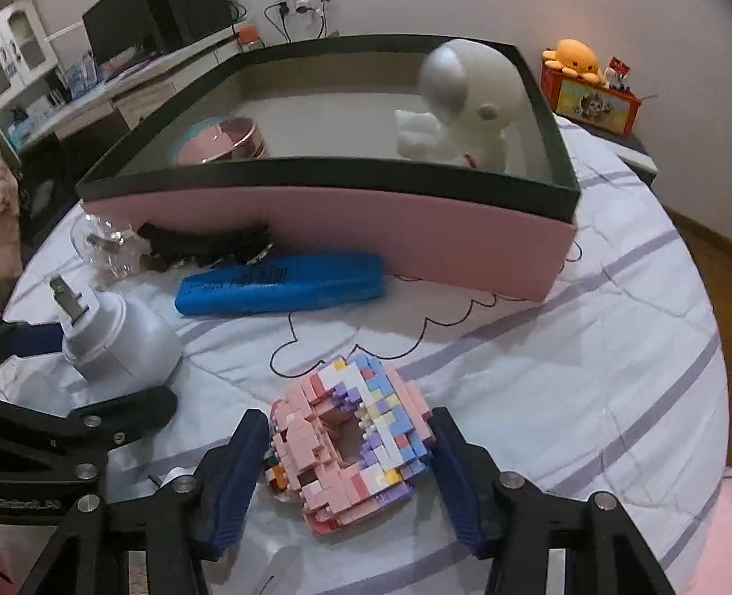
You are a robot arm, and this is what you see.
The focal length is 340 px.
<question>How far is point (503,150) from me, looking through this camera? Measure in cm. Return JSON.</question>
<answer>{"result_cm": 13.0}</answer>
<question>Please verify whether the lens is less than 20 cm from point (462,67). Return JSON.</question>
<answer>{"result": true}</answer>
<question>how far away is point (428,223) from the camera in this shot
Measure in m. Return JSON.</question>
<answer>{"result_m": 0.123}</answer>
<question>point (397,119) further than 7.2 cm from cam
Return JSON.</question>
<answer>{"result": true}</answer>
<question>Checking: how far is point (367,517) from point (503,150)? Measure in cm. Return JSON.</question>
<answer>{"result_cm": 14.9}</answer>
